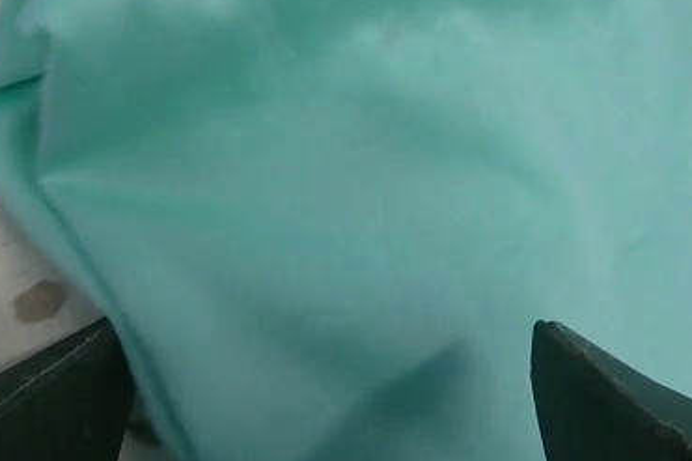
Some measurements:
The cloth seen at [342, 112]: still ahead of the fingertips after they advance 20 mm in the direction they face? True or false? True
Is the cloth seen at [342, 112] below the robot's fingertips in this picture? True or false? False
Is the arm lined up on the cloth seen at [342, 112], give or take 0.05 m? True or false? True
